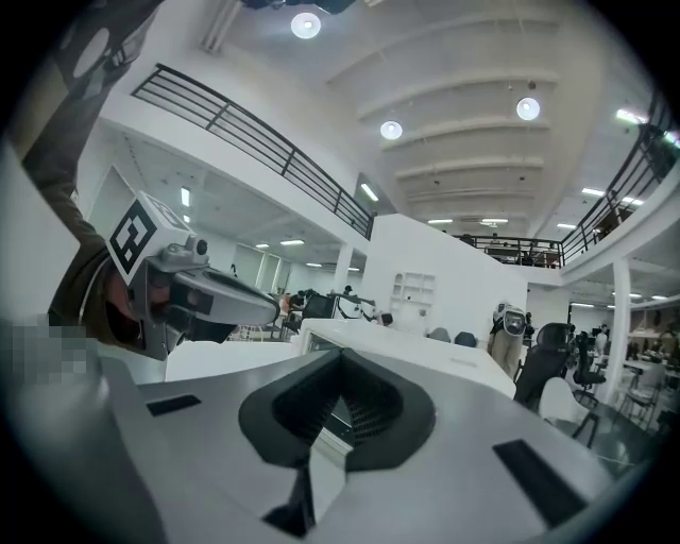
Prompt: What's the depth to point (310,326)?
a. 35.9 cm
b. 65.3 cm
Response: a. 35.9 cm

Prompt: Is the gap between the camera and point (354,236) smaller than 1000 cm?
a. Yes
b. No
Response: a. Yes

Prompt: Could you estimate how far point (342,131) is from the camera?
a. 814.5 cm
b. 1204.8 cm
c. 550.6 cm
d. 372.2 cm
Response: d. 372.2 cm

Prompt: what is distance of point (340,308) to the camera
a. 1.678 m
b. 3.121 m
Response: b. 3.121 m

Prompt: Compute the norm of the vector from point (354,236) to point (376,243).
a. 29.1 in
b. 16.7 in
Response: a. 29.1 in

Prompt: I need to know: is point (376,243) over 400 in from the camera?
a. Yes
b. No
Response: b. No

